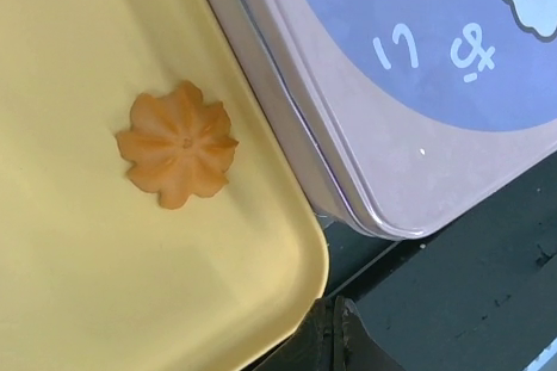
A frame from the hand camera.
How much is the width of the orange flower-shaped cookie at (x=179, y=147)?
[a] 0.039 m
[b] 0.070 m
a

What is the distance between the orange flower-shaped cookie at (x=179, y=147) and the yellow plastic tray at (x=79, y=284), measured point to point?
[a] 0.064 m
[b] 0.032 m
a

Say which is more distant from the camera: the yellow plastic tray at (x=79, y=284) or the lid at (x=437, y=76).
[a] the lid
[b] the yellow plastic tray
b

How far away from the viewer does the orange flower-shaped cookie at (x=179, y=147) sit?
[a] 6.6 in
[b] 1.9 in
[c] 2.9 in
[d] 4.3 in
a

